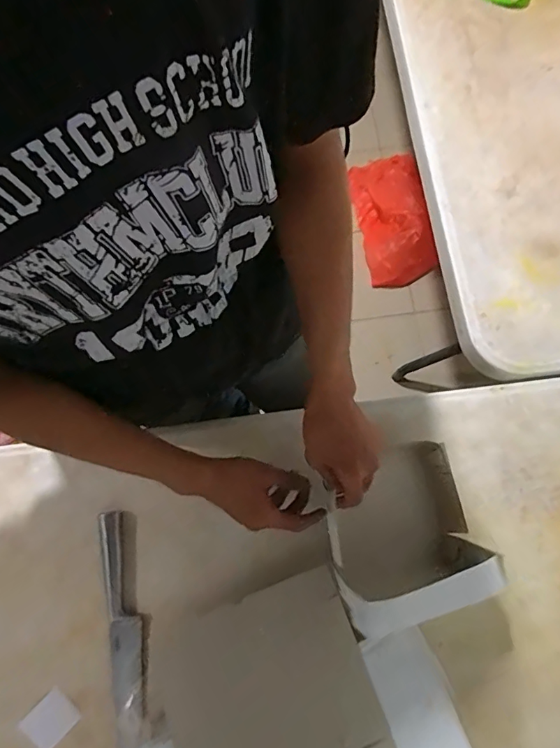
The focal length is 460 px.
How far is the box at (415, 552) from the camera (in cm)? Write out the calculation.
Edge pixels: (390, 449), (455, 611)
True span: about 21.4 cm
Span in pixels = sqrt((455 - 390)^2 + (611 - 449)^2) = 175 px
Depth = focal length * true span / span in pixels = 460 * 21.4 / 175 = 56.3 cm
